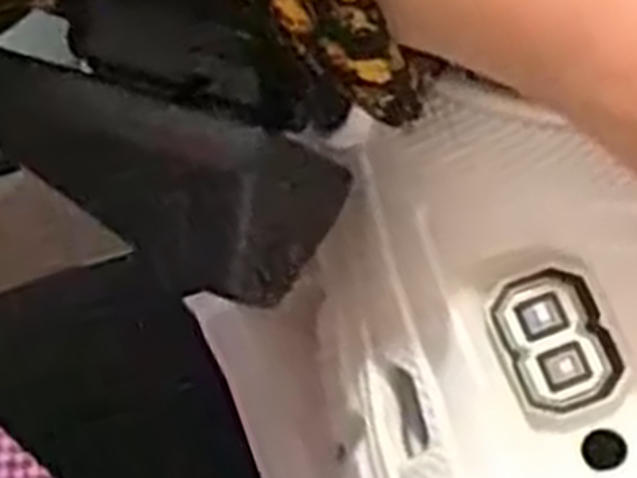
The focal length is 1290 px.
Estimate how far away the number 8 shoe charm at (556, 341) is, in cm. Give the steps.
Opposite edges: (529, 274), (585, 409)
Actual span ≈ 2.4 cm
Span in pixels = √((585 - 529)² + (409 - 274)²) = 146 px
Depth = focal length × actual span / span in pixels = 1290 × 2.4 / 146 = 21.2 cm
